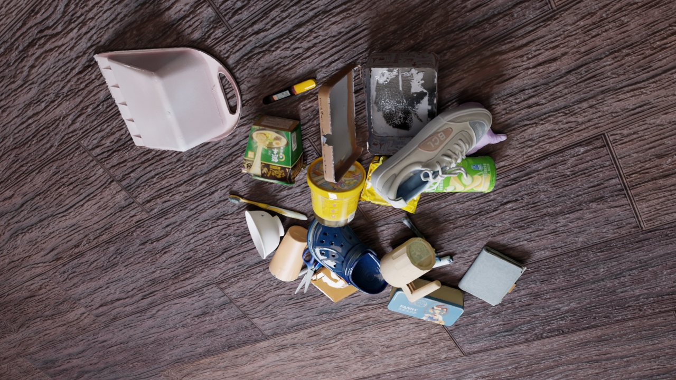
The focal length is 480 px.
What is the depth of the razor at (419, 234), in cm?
108.7
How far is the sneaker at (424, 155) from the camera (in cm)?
82.7
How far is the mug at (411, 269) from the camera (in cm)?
107.2
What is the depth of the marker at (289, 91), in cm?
94.5
